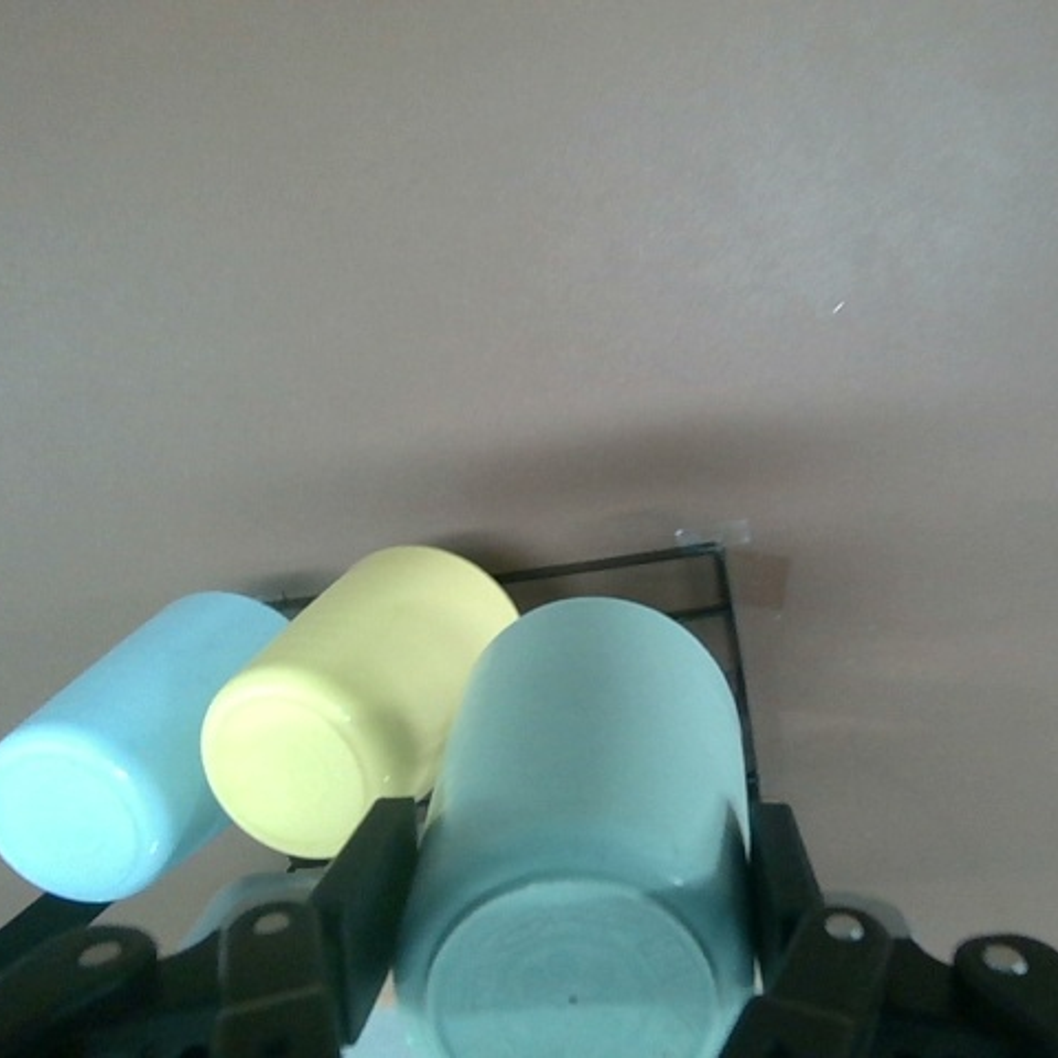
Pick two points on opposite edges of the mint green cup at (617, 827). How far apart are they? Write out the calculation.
Actual span ≈ 5.6 cm
Edge pixels: (422, 827), (750, 827)
Span in pixels = 750 - 422 = 328 px
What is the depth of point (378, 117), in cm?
32.9
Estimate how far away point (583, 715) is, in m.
0.152
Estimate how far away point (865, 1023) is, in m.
0.094
